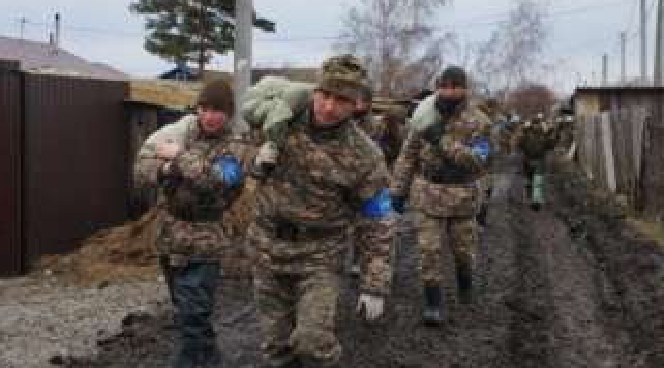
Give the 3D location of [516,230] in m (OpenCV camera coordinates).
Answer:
(2.50, 0.63, 11.48)

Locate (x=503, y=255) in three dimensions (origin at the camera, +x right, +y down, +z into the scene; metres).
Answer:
(1.89, 0.78, 9.32)

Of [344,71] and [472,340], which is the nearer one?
[344,71]

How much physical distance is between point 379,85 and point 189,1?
9.64 meters

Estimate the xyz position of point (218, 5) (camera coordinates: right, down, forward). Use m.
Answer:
(-4.25, -6.68, 30.17)

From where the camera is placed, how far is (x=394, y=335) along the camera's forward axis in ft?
18.8

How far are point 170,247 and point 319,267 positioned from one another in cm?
99

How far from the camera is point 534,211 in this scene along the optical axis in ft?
45.7

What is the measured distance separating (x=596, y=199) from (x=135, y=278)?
10316mm

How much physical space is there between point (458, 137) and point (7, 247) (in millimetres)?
4448

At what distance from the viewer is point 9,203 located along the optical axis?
7.77 metres

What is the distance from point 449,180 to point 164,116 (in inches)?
179

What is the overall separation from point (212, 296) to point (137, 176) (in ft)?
2.46

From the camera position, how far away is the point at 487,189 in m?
12.0

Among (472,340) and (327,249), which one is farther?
(472,340)

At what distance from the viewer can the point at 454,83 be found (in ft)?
20.7

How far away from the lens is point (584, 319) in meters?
6.92

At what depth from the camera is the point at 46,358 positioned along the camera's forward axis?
5.34m

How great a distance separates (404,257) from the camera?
29.1ft

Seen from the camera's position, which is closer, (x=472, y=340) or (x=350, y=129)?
(x=350, y=129)

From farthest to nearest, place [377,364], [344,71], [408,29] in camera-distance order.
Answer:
1. [408,29]
2. [377,364]
3. [344,71]

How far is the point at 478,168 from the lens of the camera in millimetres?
6201

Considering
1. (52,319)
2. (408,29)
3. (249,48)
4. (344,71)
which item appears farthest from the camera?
(408,29)
